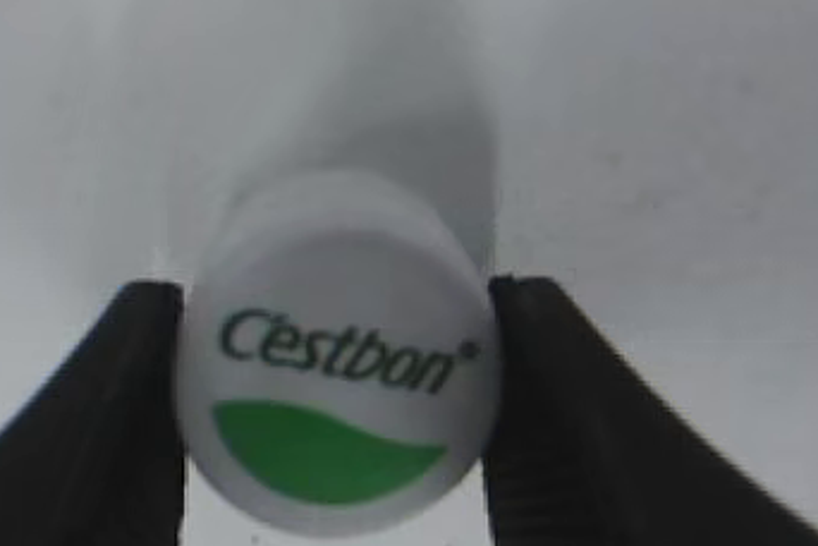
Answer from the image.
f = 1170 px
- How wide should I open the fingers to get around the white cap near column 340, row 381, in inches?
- Approx. 1.1 in.
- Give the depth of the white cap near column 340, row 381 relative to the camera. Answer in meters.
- Approx. 0.104 m.
